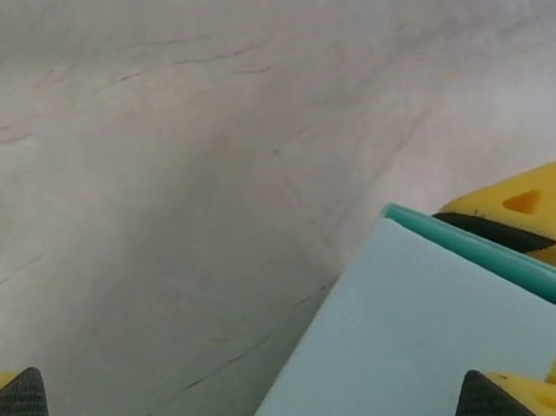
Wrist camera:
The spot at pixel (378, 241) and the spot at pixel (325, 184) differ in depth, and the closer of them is the spot at pixel (378, 241).
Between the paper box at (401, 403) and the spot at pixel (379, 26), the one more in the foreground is the paper box at (401, 403).
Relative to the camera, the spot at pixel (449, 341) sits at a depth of 4 inches.
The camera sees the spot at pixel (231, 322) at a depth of 7 inches.
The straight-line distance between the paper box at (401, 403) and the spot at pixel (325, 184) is 3 inches.
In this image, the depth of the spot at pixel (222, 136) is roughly 6 inches.
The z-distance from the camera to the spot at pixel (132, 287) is 5 inches.
